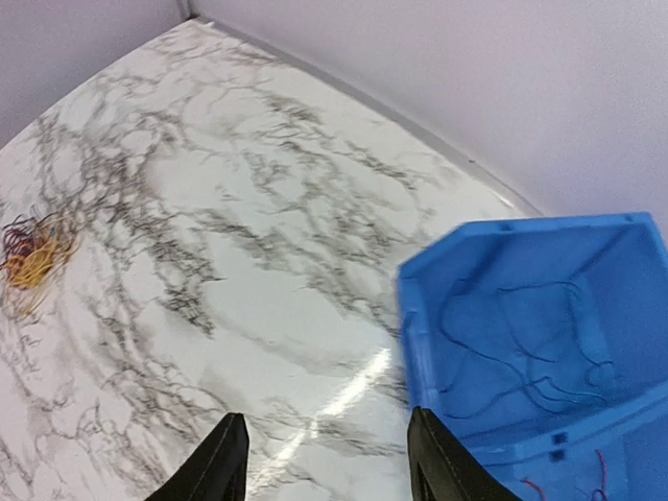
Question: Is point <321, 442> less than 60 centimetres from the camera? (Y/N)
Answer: Y

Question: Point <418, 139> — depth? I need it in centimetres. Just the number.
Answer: 41.4

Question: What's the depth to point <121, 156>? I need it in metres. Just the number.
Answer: 0.410

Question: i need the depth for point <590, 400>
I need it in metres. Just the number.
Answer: 0.257

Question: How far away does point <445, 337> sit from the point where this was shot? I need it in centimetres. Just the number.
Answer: 29.9

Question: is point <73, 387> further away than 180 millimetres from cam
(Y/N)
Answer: Y

